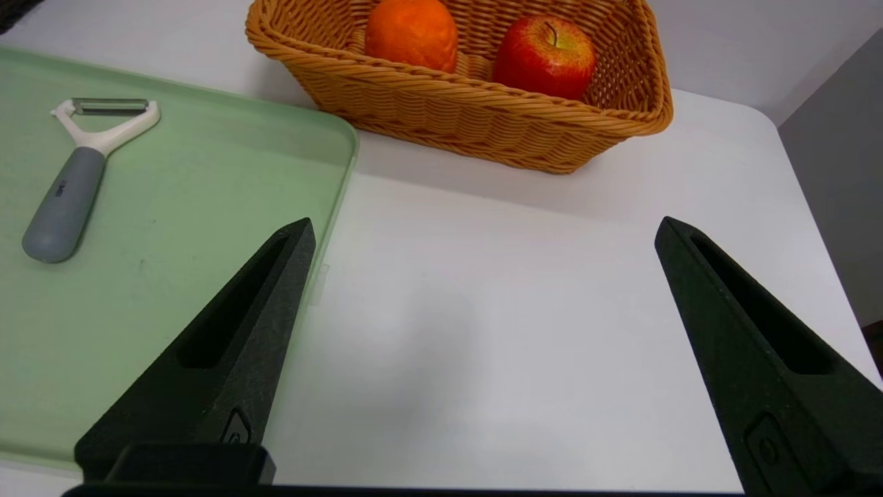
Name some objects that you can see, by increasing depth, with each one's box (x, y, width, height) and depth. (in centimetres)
1. gray vegetable peeler: [22, 98, 138, 165], 25.9 cm
2. green cutting board: [0, 48, 357, 420], 30.0 cm
3. orange fruit: [365, 0, 93, 72], 32.1 cm
4. red apple: [493, 15, 103, 85], 32.8 cm
5. brown wicker basket: [246, 0, 427, 173], 36.9 cm

